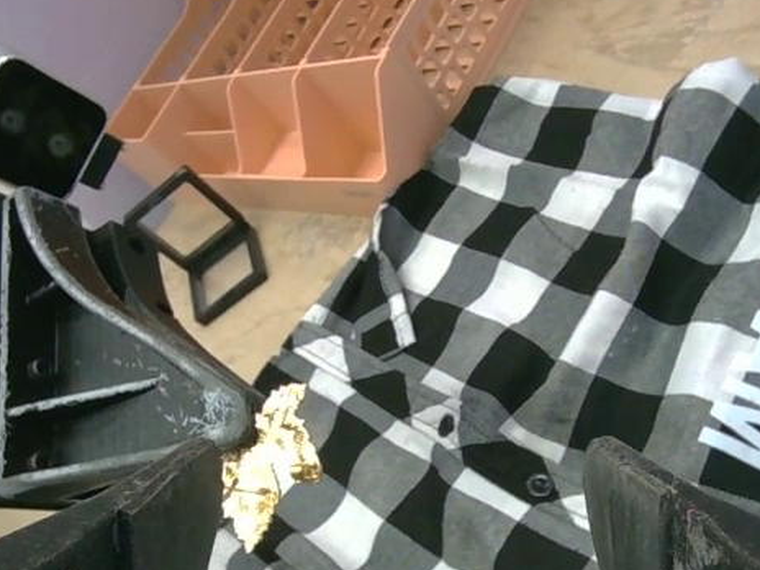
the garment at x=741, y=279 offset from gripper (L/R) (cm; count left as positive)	-16.0
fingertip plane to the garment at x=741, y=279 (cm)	16.7
